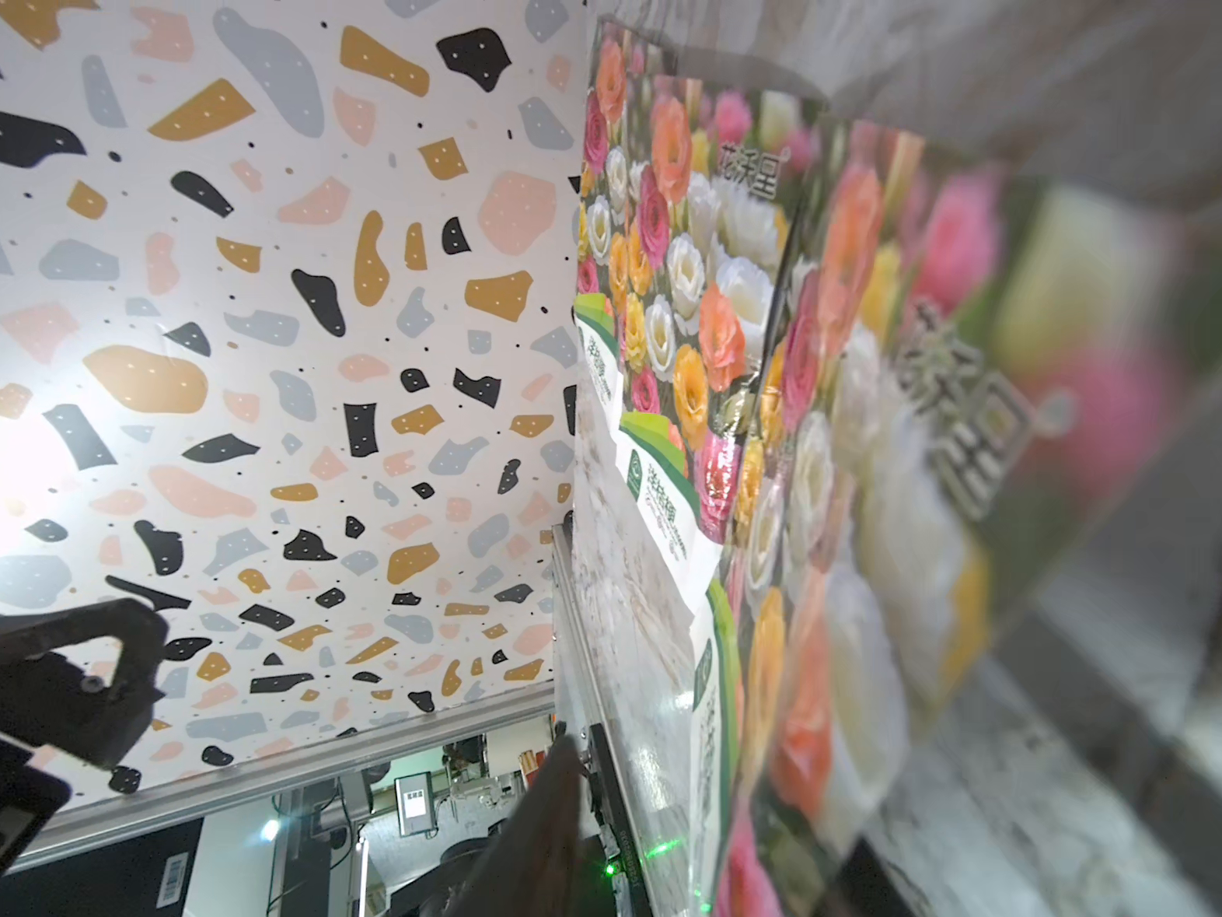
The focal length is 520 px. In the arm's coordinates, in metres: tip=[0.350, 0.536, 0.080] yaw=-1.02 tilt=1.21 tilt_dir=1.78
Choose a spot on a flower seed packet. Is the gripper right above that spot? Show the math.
Flower seed packet: at (696, 205)
Where the gripper would land: (906, 699)
Offset right in the picture ≈ -0.086 m
Offset up in the picture ≈ 0.118 m
Picture right, in the arm's axes = (cos(yaw), sin(yaw)) = (cos(-1.02), sin(-1.02)) = (0.523, -0.852)
Picture up, in the arm's axes = (-sin(yaw), cos(yaw)) = (0.852, 0.523)
Move = offset right × picture right + offset up × picture up = -0.086 × (0.523, -0.852) + 0.118 × (0.852, 0.523) = (0.056, 0.135) m
Target = tip + move = (0.350, 0.536) + (0.056, 0.135) = (0.406, 0.671) m
Length of the move = √(0.056² + 0.135²) = 0.146 m
Lined up (within 0.02 m)? 0.146 ≥ 0.02, so no
